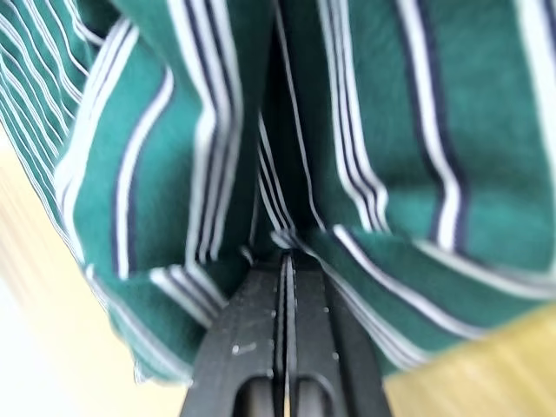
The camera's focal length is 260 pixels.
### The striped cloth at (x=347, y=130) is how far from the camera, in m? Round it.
0.07 m

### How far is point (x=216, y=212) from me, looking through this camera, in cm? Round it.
7 cm

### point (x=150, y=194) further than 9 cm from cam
Nope

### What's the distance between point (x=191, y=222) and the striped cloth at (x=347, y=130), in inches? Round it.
2 in

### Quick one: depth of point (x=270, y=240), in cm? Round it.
10 cm

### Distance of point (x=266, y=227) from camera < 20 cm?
Yep

